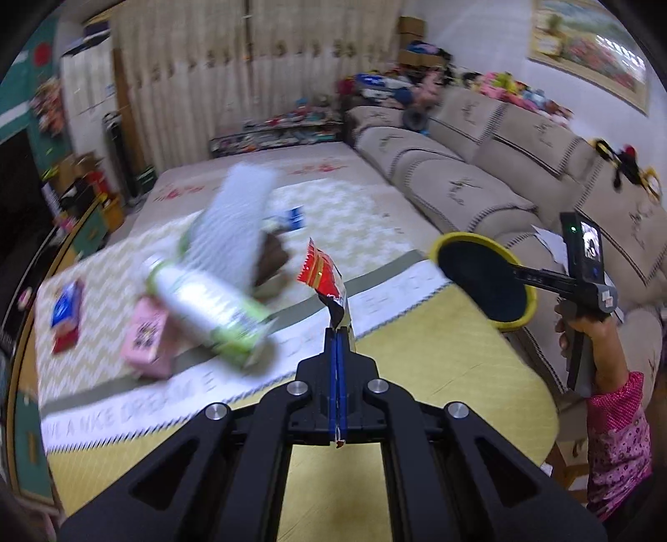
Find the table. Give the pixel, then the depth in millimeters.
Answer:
(437, 355), 248 millimeters

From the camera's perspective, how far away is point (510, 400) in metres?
0.205

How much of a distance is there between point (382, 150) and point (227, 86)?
176.2 centimetres

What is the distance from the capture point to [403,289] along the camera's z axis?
309 millimetres

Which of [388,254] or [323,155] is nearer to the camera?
[388,254]

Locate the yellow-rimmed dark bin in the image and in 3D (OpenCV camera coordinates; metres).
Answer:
(485, 284), at (0.343, 0.020, 0.497)

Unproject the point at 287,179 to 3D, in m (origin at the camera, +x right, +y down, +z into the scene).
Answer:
(-0.295, -0.647, 1.646)

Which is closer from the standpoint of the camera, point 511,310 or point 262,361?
point 262,361

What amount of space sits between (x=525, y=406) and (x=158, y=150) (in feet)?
9.970

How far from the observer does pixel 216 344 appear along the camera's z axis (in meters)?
0.208

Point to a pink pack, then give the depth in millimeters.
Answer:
(146, 340), 201 millimeters

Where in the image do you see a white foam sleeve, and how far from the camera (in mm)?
(237, 224), 243 mm

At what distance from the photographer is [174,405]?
193 mm

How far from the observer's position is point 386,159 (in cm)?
155.6

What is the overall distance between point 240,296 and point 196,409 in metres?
0.121

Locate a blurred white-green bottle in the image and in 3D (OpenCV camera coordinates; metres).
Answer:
[209, 309], at (-0.107, 0.030, 0.207)

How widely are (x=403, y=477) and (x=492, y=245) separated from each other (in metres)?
0.540

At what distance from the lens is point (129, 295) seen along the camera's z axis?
274 millimetres

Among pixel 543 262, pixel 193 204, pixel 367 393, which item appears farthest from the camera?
pixel 193 204

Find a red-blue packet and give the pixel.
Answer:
(67, 312)

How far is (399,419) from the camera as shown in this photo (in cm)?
6.3

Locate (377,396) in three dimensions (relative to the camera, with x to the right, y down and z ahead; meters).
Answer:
(0.015, 0.038, 0.073)

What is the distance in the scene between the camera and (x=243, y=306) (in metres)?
0.220
